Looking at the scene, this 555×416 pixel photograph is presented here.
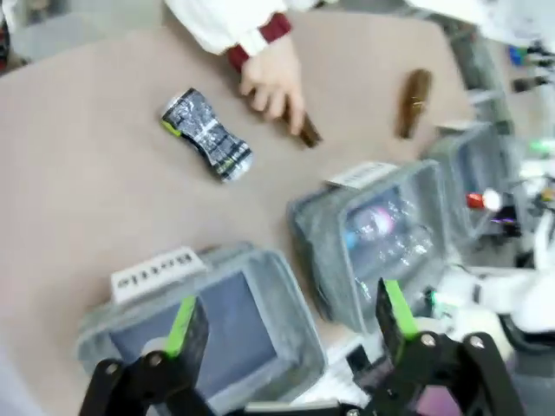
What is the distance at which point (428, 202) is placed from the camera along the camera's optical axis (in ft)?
1.89

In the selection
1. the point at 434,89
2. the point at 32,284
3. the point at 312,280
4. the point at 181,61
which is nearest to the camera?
the point at 32,284

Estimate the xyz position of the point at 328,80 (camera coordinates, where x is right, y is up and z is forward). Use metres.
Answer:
(0.092, 0.242, 0.537)

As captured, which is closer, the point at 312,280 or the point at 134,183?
the point at 134,183

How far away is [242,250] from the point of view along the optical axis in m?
0.38

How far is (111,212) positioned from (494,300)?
91.4 centimetres

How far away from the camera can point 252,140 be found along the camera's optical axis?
46.2cm

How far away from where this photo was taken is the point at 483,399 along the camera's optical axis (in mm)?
65

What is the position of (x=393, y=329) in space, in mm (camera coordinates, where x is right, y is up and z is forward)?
(45, -45, 110)

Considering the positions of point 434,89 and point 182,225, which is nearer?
point 182,225

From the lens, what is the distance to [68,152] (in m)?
0.34

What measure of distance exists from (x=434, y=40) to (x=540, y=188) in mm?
1386

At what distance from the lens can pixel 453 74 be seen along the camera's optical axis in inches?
30.73

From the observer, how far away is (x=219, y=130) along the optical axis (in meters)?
0.39

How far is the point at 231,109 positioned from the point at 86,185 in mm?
232

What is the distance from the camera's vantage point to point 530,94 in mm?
1705

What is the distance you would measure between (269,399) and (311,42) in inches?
23.56

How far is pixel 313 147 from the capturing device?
1.597 ft

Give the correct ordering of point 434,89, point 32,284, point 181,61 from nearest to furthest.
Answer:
1. point 32,284
2. point 181,61
3. point 434,89

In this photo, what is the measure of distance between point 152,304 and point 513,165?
2009 mm

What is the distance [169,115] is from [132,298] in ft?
0.73

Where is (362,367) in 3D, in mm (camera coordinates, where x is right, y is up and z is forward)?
(221, -405, 739)

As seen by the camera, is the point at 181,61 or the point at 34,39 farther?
the point at 34,39
